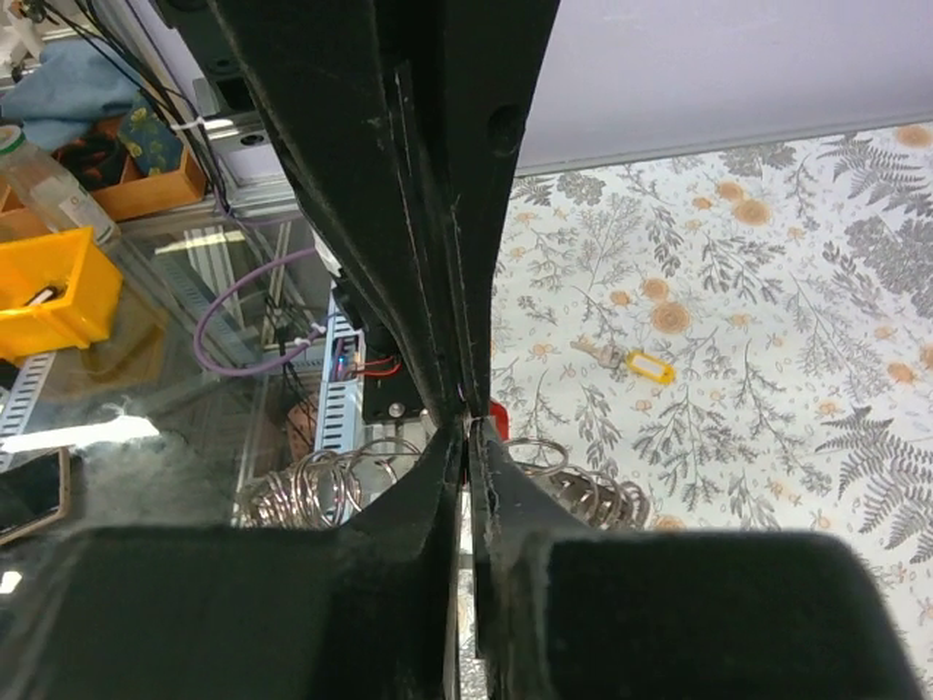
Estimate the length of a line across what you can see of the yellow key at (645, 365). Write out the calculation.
Real size ≈ 4.8 cm
Endpoints: (627, 357), (673, 377)
Apparent size = √((673 − 627)² + (377 − 357)²) = 50 px
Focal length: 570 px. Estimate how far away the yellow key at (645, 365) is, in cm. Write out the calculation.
Depth = focal length × real size ÷ apparent size = 570 × 4.8 ÷ 50 = 54.7 cm
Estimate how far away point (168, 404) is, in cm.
61.1
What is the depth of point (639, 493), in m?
0.478
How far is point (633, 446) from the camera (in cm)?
51.5
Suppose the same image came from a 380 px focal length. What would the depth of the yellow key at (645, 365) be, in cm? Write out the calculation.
Depth = focal length × real size ÷ apparent size = 380 × 4.8 ÷ 50 = 36.5 cm
